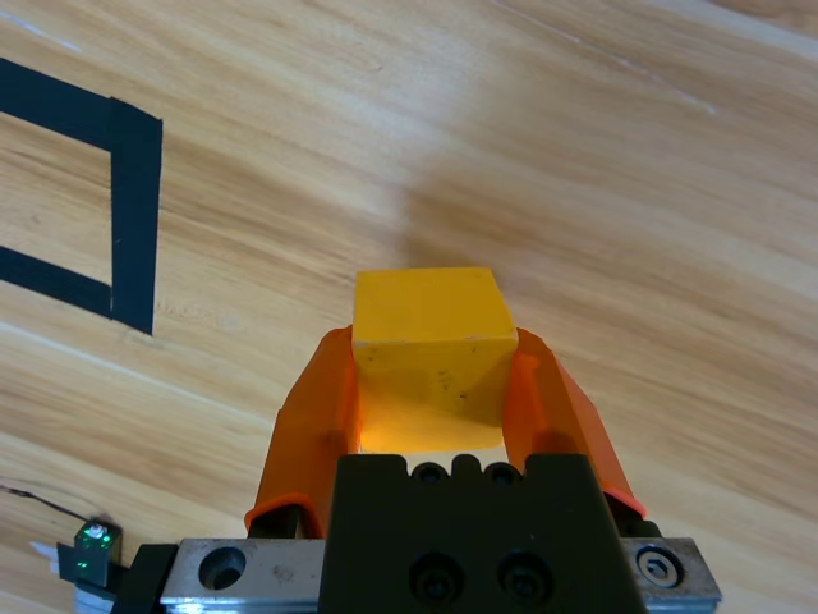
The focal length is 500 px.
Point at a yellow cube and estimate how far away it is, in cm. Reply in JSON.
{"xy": [432, 339], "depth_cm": 12.3}
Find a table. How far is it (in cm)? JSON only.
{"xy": [614, 192], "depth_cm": 16.3}
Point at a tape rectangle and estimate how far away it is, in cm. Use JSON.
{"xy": [128, 218], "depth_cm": 20.0}
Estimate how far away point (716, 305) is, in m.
0.18
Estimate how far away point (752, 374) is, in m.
0.19
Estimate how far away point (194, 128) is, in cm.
17.5
